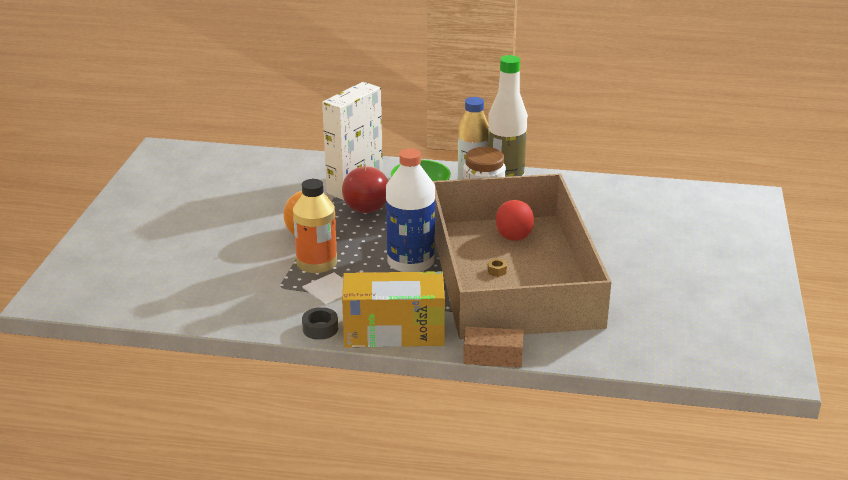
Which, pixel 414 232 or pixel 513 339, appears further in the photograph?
pixel 414 232

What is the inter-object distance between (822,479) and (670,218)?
111.8cm

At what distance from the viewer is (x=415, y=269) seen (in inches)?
66.32

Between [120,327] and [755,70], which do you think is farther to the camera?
[755,70]

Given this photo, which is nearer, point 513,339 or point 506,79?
point 513,339

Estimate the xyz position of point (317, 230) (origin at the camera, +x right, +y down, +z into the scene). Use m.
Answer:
(-0.150, -0.013, 1.648)

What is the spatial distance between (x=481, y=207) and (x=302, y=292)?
32.3 cm

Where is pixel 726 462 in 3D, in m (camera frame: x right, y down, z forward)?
(0.692, 0.509, 2.678)

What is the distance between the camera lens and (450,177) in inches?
76.01

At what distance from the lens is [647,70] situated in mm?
4576

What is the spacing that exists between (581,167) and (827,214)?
2.594 feet

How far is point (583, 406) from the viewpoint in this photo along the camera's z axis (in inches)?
112.08

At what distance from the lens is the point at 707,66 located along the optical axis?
4.609 meters

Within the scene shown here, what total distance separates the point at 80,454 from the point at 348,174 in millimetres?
1266

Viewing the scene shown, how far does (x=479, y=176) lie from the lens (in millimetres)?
1775

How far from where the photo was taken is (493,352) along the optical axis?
1.490 meters

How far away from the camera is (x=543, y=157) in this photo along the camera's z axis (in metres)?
3.954
